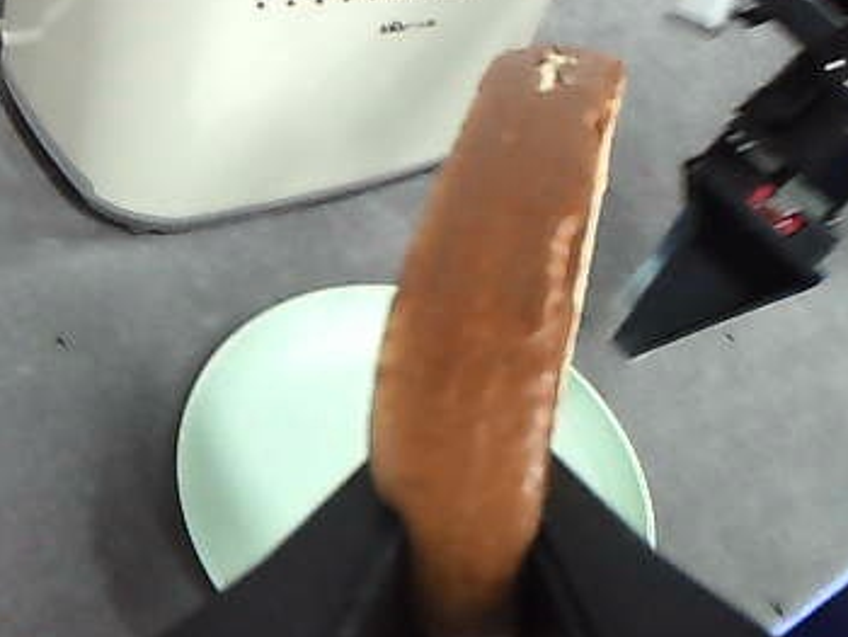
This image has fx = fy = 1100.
> Calculate the distance from the bread at (488, 296) to the plate at (274, 427).
38.2 cm
> I'm curious how wide the bread at (488, 296) is.
1.7 cm
> Can u tell how long the bread at (488, 296) is
6.4 cm
> what is distance of the bread at (488, 296) to the camera
9.7 cm
